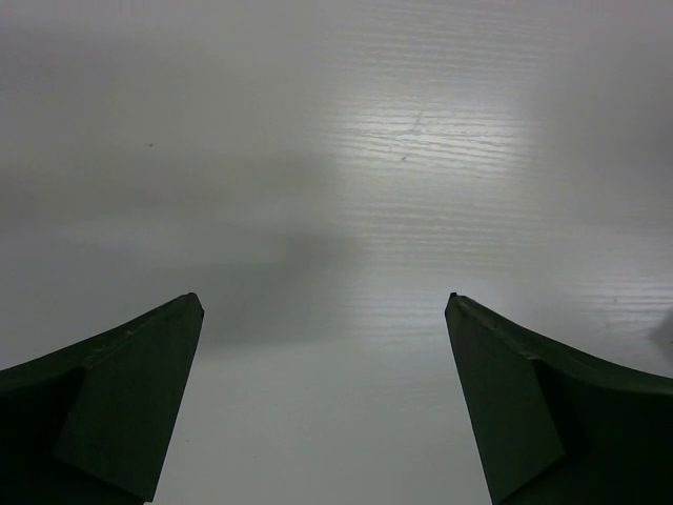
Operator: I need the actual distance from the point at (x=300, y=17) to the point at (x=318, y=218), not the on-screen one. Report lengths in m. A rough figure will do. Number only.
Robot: 0.09
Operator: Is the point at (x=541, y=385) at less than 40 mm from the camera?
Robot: no
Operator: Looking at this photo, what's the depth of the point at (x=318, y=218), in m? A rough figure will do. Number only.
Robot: 0.20
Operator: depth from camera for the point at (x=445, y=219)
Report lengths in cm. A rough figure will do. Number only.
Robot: 22
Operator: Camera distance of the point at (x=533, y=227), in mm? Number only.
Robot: 227
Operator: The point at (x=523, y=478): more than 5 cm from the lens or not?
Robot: yes
